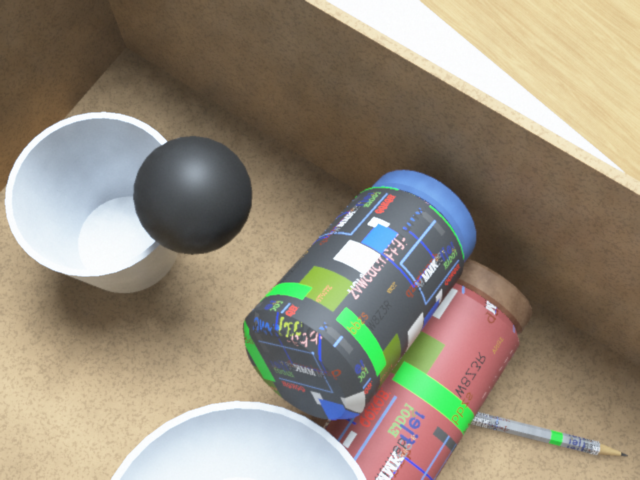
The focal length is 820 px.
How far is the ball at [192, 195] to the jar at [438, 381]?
151mm
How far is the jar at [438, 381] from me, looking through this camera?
406mm
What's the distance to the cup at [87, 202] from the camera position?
494mm
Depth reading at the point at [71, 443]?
462mm
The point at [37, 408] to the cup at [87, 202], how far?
123mm
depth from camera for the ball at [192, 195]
368mm
